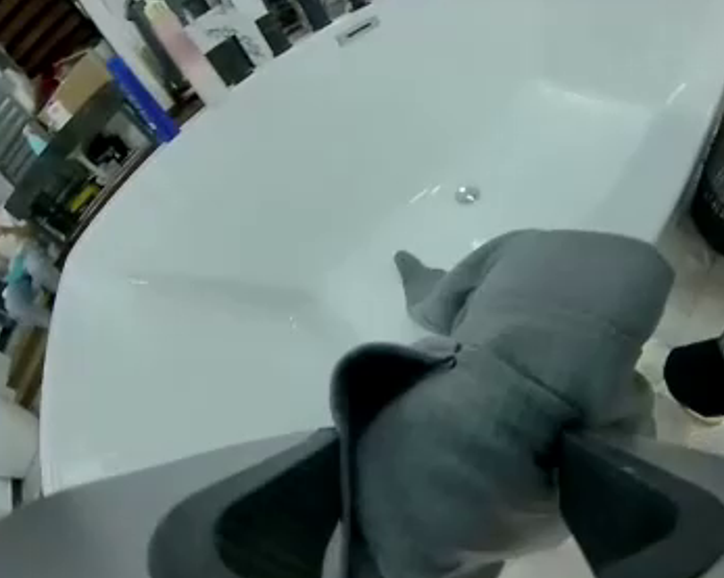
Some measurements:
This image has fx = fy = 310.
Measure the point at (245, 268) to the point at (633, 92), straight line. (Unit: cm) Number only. 119
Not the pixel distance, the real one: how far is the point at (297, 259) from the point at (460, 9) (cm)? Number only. 78
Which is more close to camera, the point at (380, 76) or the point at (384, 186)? point at (380, 76)
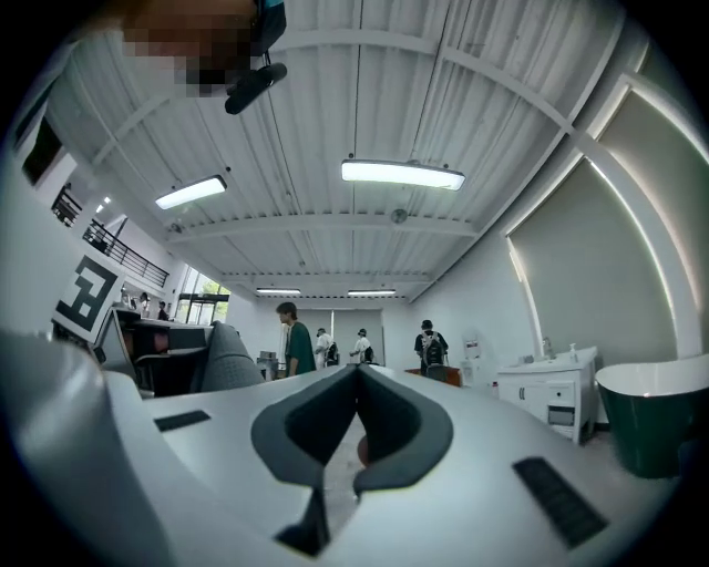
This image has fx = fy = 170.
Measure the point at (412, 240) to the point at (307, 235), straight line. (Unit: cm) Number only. 184
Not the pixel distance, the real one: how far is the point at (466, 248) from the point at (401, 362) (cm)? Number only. 399
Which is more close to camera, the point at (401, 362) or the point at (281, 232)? point at (281, 232)
